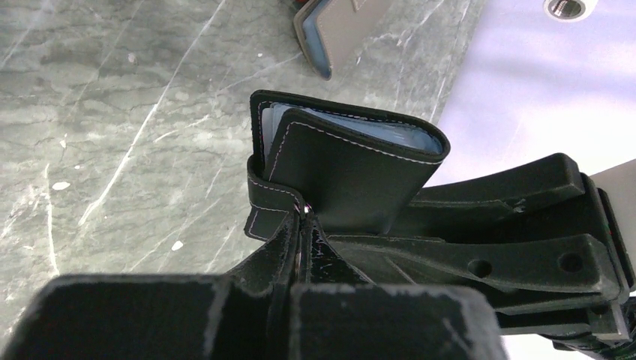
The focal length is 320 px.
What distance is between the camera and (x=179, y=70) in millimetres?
230

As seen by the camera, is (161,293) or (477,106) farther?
(477,106)

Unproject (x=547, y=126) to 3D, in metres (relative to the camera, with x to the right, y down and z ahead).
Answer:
(0.360, -0.087, 0.499)

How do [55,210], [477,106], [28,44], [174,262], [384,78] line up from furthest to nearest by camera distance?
1. [477,106]
2. [384,78]
3. [174,262]
4. [55,210]
5. [28,44]

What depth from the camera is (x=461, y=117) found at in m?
0.580

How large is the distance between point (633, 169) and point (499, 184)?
59 millimetres

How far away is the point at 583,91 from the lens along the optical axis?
1.543 ft

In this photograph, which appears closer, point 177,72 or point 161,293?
point 161,293

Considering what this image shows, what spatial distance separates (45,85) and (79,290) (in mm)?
210

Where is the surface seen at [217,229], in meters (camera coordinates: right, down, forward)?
(-0.097, 0.046, 0.315)

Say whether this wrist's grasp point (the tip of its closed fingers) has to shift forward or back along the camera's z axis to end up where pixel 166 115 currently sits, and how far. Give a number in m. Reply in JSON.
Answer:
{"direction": "forward", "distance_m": 0.088}

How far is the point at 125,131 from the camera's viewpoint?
222 millimetres

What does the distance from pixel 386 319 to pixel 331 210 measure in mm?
118

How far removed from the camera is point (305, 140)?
0.394ft

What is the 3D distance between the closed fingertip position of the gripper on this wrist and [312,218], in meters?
0.017

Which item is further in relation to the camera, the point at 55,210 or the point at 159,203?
the point at 159,203

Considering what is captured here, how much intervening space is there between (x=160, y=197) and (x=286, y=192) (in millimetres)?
164

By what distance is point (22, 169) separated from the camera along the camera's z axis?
0.629 ft

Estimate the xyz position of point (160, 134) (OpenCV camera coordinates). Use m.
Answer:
(-0.116, -0.035, 0.240)

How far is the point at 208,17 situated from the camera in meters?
0.229

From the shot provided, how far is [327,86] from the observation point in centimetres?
33.8

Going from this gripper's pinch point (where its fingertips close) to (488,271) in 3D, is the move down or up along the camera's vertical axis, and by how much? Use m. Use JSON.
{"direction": "down", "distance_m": 0.022}

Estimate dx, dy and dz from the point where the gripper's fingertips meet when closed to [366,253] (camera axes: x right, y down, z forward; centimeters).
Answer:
(3.2, 2.0, 2.1)

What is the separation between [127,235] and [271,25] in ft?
0.671

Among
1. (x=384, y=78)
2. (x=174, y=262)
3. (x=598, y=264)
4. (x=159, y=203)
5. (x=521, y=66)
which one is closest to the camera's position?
(x=598, y=264)

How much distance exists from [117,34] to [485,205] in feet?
0.764

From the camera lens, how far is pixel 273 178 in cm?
14.0
